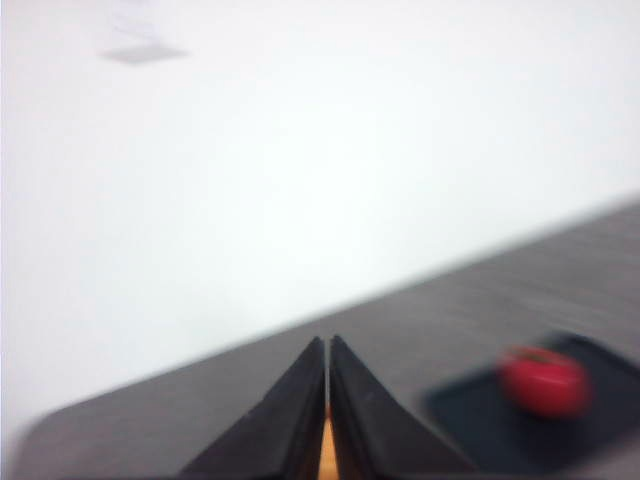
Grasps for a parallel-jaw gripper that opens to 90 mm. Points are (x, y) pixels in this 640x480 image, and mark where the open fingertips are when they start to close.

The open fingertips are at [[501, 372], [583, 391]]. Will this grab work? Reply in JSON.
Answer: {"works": true}

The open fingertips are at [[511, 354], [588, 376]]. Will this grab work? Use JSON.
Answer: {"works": false, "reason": "slips"}

